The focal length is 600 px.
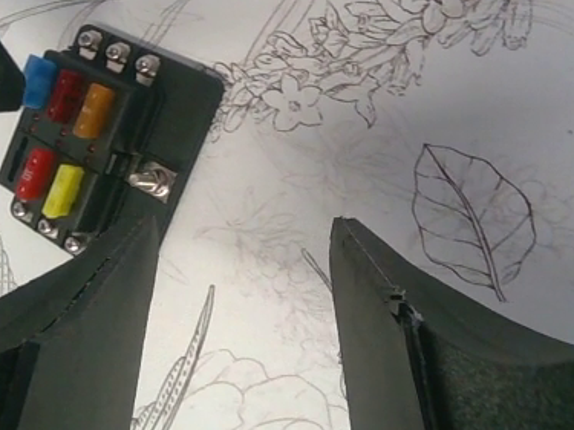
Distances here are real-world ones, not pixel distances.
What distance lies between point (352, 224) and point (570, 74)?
86 mm

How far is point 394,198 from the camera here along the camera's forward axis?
0.633ft

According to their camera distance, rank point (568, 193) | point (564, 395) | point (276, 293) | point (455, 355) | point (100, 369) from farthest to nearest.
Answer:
point (276, 293)
point (568, 193)
point (100, 369)
point (455, 355)
point (564, 395)

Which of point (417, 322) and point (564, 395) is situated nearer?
point (564, 395)

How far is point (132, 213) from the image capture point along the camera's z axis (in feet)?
0.727

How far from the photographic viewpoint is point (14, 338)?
7.3cm

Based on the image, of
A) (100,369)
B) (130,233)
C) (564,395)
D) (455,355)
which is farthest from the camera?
(130,233)

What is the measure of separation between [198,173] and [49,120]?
5.7 cm

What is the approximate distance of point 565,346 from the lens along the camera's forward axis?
8.1cm

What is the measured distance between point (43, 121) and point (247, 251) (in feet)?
0.299

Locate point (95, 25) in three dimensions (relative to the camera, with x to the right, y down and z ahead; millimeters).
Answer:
(-78, -77, 235)

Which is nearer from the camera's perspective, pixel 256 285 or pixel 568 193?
pixel 568 193

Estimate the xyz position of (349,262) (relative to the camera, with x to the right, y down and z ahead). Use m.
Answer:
(0.013, 0.009, 0.126)

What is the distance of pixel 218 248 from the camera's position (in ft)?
0.706

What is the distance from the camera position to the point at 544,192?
17.7 cm

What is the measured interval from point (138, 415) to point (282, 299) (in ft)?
0.242

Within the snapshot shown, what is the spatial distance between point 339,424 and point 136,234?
4.31 inches

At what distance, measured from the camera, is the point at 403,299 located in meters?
0.095

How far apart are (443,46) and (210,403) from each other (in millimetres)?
144

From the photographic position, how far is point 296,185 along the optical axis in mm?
204

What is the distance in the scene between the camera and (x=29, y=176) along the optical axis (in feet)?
0.685

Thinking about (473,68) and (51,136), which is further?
(51,136)

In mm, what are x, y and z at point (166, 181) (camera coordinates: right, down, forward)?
(-44, -12, 215)
